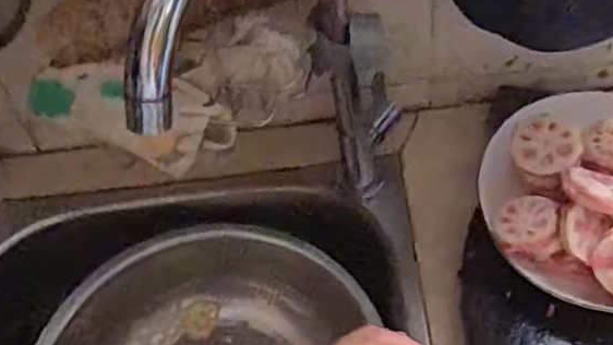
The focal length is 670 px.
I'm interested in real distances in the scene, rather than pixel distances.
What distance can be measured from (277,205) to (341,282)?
0.333 ft

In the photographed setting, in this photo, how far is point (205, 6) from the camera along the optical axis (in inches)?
17.95

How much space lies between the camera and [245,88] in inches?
18.88

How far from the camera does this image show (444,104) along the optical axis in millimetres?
684

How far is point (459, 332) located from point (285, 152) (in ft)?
0.754

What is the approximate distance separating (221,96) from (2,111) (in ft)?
0.882

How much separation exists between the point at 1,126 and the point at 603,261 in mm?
528

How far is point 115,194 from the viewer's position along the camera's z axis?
2.202 ft

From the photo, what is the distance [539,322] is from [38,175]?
469 millimetres

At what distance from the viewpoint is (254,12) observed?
467 millimetres

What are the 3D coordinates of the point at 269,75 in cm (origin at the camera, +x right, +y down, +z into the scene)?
(-2.5, -7.0, 48.1)

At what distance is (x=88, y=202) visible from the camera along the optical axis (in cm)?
67.2

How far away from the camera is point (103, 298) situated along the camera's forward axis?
2.129ft

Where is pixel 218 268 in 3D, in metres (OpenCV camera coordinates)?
(-0.084, 0.092, 0.697)

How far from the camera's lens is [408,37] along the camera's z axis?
0.643 metres

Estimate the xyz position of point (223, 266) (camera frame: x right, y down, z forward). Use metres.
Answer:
(-0.080, 0.092, 0.698)

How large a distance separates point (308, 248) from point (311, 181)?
76 mm

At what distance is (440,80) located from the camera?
0.672 metres
